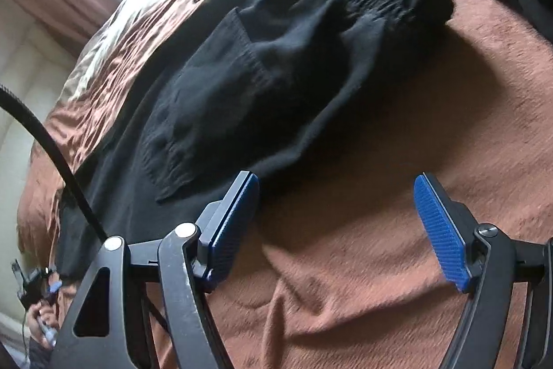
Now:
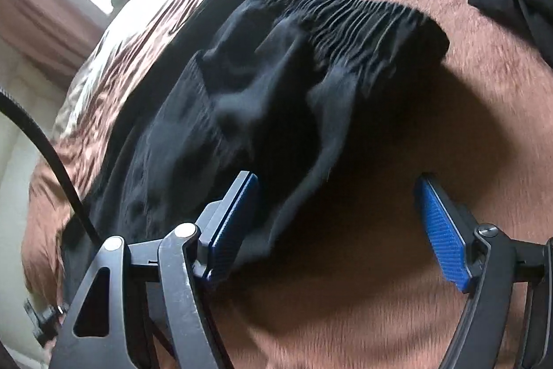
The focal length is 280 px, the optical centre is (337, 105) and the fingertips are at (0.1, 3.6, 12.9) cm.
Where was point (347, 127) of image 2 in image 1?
[375, 54]
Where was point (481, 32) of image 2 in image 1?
[482, 5]
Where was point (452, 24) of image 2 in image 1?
out of view
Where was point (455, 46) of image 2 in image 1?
[461, 14]
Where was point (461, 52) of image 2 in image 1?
[465, 18]
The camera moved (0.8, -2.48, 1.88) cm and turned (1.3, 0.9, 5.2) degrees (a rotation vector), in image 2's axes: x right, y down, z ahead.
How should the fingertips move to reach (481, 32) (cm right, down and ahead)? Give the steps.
Match in image 1: (482, 5)
Lens distortion: too large to triangulate
Depth ≈ 14.3 cm
Right of the camera ≈ 8.3 cm
Down from the camera ≈ -4.2 cm
From the fingertips = (right, down, depth) - fingertips = (8.3, -4.2, 14.3) - (0.1, 3.6, 12.9) = (8.2, -7.8, 1.4) cm
Between the fingers? no
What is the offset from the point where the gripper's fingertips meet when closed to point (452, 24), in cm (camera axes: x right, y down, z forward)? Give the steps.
Match in image 1: out of view, so can't triangulate
Depth ≈ 15.5 cm
Right of the camera ≈ 7.0 cm
Down from the camera ≈ -4.9 cm
From the fingertips = (right, down, depth) - fingertips = (7.0, -4.9, 15.5) - (0.1, 3.6, 12.9) = (6.9, -8.5, 2.6) cm
Between the fingers? no
